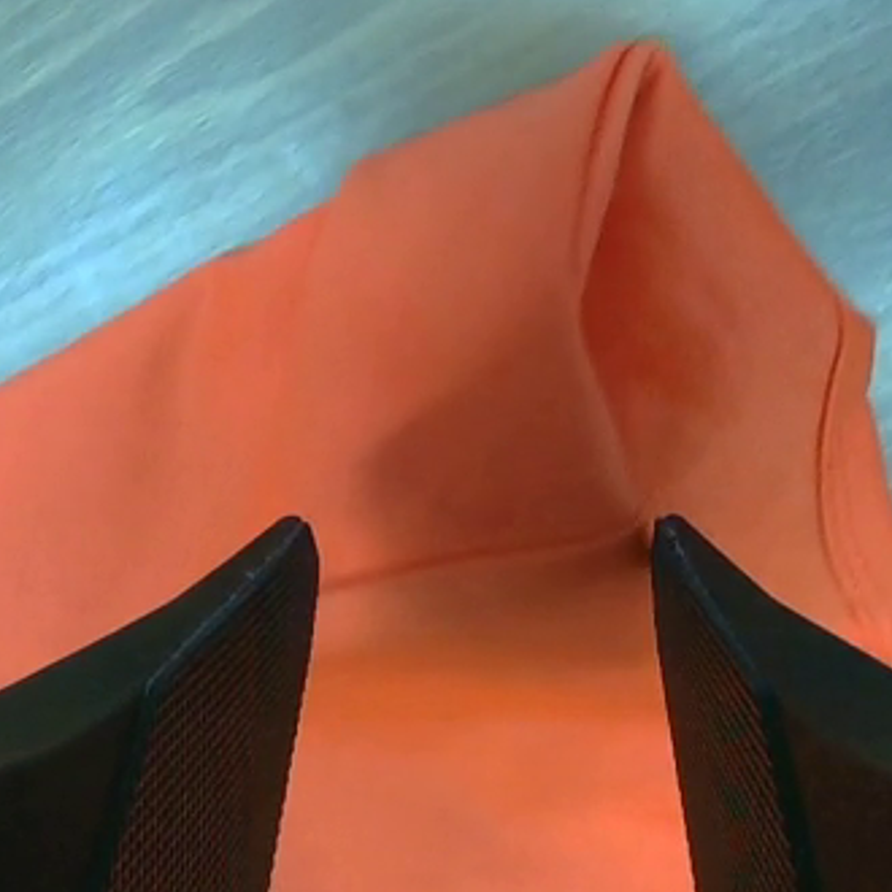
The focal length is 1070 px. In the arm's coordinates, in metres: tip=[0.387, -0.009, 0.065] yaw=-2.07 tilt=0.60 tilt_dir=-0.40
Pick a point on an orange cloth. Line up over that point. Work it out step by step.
Orange cloth: pixel (552, 331)
Where the gripper would land: (492, 487)
Offset right in the picture ≈ 0.010 m
Offset up in the picture ≈ 0.025 m
Picture right, in the arm's axes = (cos(yaw), sin(yaw)) = (cos(-2.07), sin(-2.07)) = (-0.479, -0.878)
Picture up, in the arm's axes = (-sin(yaw), cos(yaw)) = (0.878, -0.479)
Move = offset right · picture right + offset up · picture up = 0.010 · (-0.479, -0.878) + 0.025 · (0.878, -0.479) = (0.017, -0.021) m
Target = tip + move = (0.387, -0.009) + (0.017, -0.021) = (0.404, -0.030) m
Length of the move = √(0.017² + (-0.021)²) = 0.027 m
Lined up already (within 0.02 m)? 0.027 ≥ 0.02, so no
